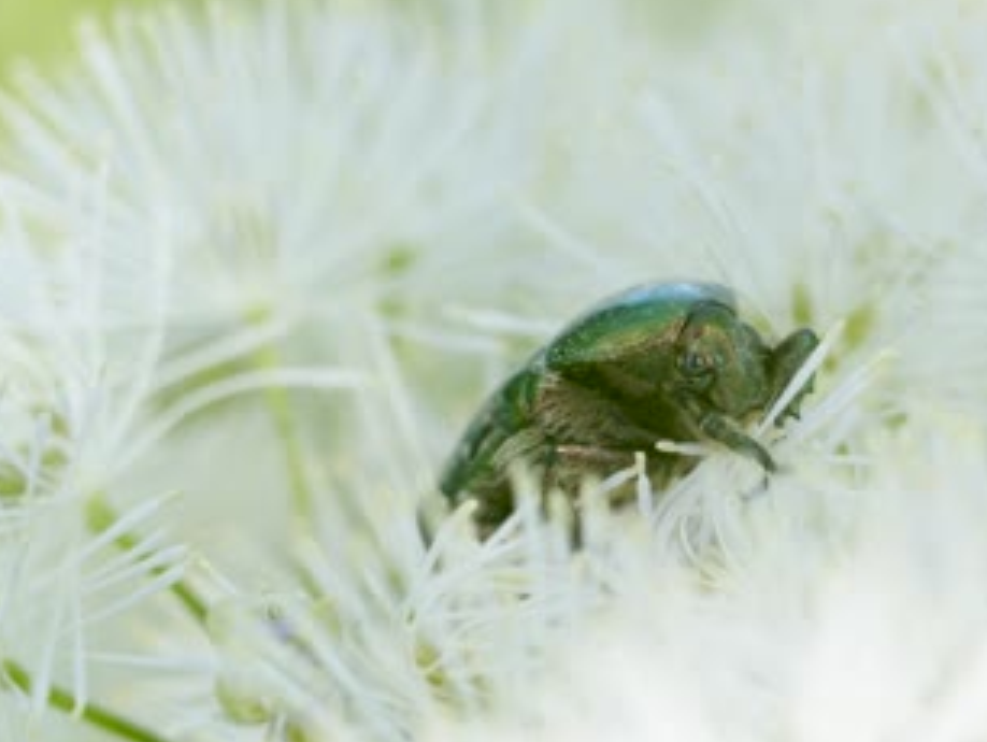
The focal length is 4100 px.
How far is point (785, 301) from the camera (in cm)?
17.0
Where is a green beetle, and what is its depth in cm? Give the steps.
Location: (627, 395)
Edges: (440, 479), (807, 330)
Span in pixels = sqrt((807 - 440)^2 + (479 - 330)^2) = 396 px
Actual span ≈ 1.5 cm
Depth = focal length * actual span / span in pixels = 4100 * 1.5 / 396 = 15.5 cm
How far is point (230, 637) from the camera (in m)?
0.151
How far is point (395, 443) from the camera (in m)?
0.179
